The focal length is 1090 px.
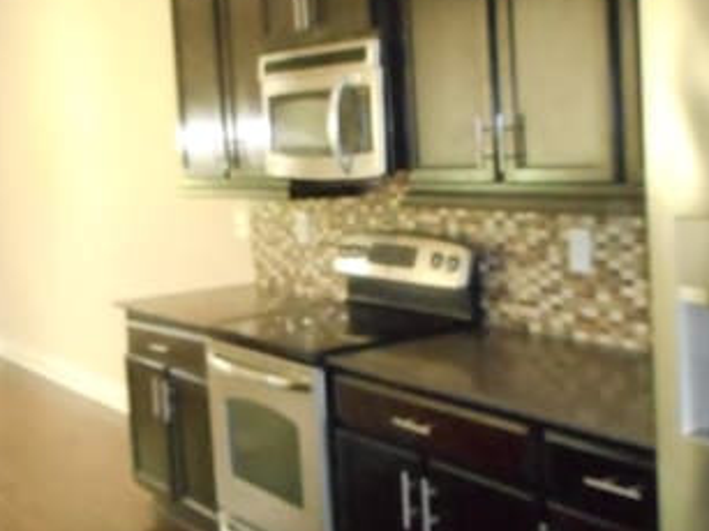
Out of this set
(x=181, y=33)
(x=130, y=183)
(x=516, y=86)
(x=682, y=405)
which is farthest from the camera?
(x=130, y=183)

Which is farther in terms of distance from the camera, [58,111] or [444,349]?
[58,111]

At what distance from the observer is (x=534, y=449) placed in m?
2.46

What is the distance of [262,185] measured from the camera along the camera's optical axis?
162 inches

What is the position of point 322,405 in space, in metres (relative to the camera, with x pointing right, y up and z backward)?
(-0.09, -0.40, -3.18)

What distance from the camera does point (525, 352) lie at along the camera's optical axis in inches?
120

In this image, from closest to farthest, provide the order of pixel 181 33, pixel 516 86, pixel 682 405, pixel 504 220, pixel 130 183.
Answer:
pixel 682 405
pixel 516 86
pixel 504 220
pixel 181 33
pixel 130 183

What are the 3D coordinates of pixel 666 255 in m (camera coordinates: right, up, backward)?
(0.54, 0.02, -1.86)

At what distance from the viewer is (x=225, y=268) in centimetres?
516

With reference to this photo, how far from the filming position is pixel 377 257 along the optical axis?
380 cm

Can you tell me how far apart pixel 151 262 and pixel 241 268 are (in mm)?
1024

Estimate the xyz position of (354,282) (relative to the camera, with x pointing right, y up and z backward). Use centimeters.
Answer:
(0, -6, -398)

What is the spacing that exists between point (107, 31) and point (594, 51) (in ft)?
13.4

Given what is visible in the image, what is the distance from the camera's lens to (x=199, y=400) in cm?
400

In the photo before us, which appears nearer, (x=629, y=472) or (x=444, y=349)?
(x=629, y=472)

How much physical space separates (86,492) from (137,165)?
1.78 meters

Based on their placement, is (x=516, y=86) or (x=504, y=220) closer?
(x=516, y=86)

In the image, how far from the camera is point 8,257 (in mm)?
8122

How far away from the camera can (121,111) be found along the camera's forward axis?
5952 mm

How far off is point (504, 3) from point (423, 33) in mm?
375

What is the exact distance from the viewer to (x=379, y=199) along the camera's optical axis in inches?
157

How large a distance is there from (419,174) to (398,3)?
1.67 ft

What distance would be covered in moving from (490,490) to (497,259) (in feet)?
3.21
